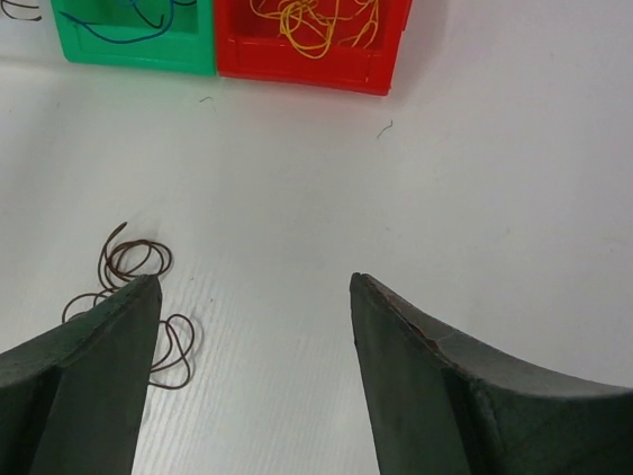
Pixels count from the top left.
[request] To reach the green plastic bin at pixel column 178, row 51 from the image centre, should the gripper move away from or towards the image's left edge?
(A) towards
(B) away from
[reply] A
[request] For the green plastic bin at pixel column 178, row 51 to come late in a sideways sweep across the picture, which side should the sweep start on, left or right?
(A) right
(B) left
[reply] A
